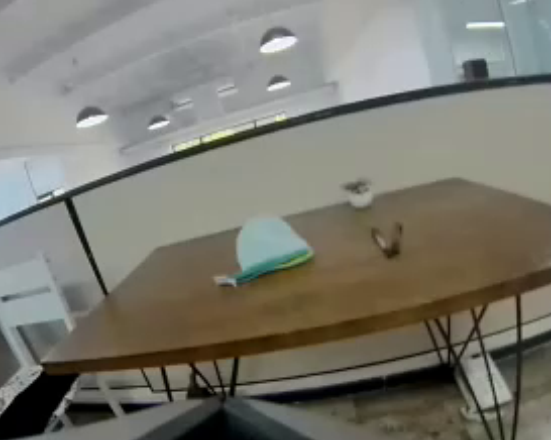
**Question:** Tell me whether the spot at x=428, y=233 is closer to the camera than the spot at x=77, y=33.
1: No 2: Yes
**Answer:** 2

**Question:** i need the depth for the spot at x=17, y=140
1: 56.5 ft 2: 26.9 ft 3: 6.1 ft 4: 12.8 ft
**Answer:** 4

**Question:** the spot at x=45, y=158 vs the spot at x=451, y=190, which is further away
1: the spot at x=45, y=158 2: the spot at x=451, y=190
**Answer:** 1

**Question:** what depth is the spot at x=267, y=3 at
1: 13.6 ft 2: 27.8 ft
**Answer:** 1

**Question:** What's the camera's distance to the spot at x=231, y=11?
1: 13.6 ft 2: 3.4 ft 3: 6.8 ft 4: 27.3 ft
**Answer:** 1

